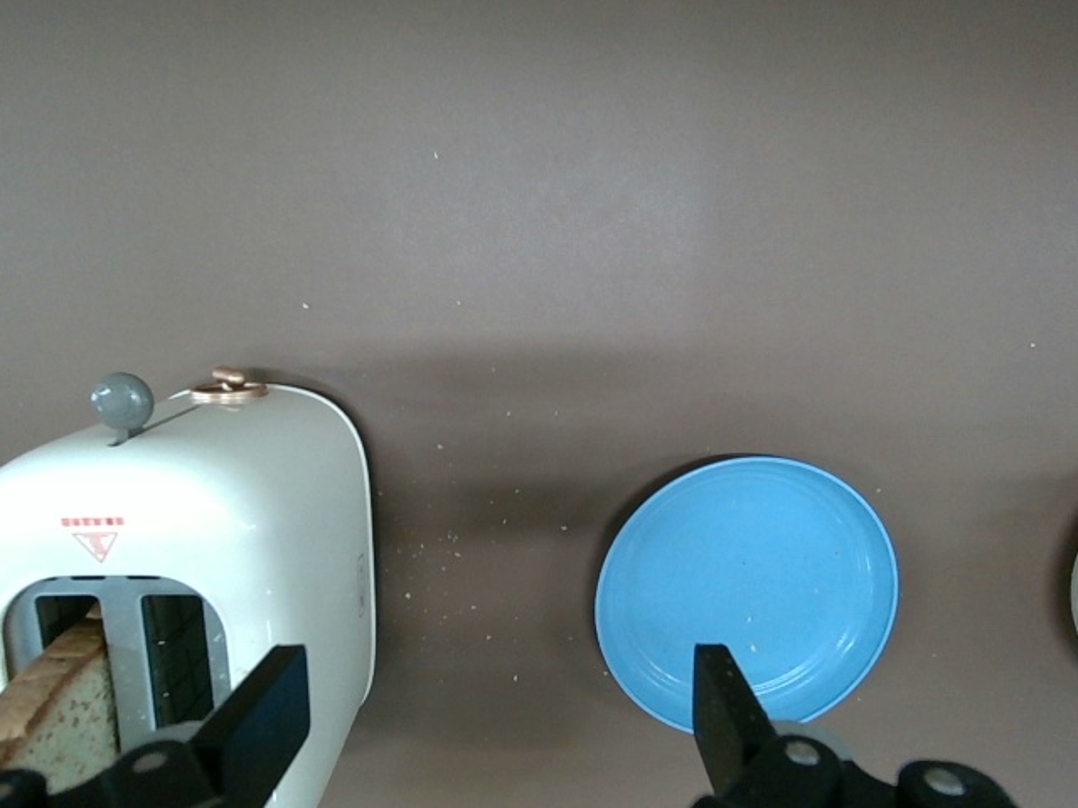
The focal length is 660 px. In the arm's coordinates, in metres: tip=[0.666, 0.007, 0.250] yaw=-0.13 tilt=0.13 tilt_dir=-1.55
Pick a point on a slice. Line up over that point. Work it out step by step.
Slice: at (59, 717)
Going straight down, the gripper lands at: (519, 420)
Error right in the picture: about -0.173 m
Error up in the picture: about -0.066 m
Picture right, in the arm's axes = (cos(yaw), sin(yaw)) = (cos(-0.13), sin(-0.13)) = (0.992, -0.130)
Picture up, in the arm's axes = (-sin(yaw), cos(yaw)) = (0.130, 0.992)
Move = error right * picture right + error up * picture up = -0.173 * (0.992, -0.130) + (-0.066) * (0.130, 0.992) = (-0.180, -0.043) m
Goal = tip + move = (0.666, 0.007) + (-0.180, -0.043) = (0.486, -0.036) m
Length of the move = sqrt((-0.180)^2 + (-0.043)^2) = 0.185 m
Lined up to begin with (within 0.02 m)? 0.185 >= 0.02, so no
